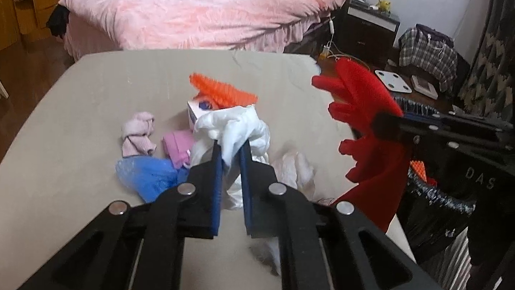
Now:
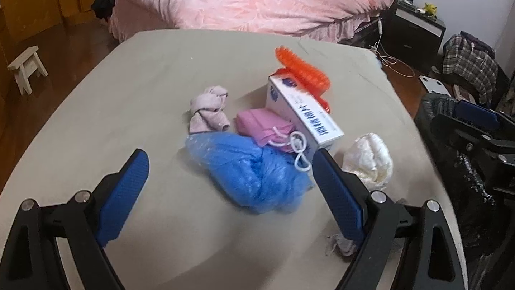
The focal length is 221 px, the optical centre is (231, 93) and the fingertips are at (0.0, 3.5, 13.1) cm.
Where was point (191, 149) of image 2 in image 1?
[120, 174]
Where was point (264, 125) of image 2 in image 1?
[180, 149]
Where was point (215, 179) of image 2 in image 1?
[142, 198]
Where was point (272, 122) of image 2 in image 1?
[188, 145]
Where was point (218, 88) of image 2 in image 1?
[144, 114]
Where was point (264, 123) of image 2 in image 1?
[181, 146]
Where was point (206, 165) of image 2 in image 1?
[133, 187]
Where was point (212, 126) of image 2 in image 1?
[140, 150]
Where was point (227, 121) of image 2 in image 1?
[152, 145]
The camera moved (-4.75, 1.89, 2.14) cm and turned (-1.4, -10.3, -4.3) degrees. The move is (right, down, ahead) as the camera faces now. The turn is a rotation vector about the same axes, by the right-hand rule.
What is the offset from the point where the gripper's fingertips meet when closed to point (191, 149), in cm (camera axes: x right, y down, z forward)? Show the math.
Match in image 1: (120, 174)
Lens distortion: too large to triangulate
Depth by eye ≈ 19.7 cm
Right of the camera ≈ -3.6 cm
Down from the camera ≈ 5.2 cm
Offset = (right, down, depth) − fingertips = (-3.6, 5.2, 19.7) − (0.0, 3.5, 13.1) = (-3.6, 1.7, 6.6) cm
Is that point where the fingertips would close? no
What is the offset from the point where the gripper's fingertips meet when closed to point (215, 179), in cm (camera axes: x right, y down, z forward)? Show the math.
Match in image 1: (142, 198)
Lens distortion: too large to triangulate
Depth by eye ≈ 20.1 cm
Right of the camera ≈ -1.5 cm
Down from the camera ≈ 8.2 cm
Offset = (right, down, depth) − fingertips = (-1.5, 8.2, 20.1) − (0.0, 3.5, 13.1) = (-1.5, 4.7, 7.0) cm
Is that point where the fingertips would close? no
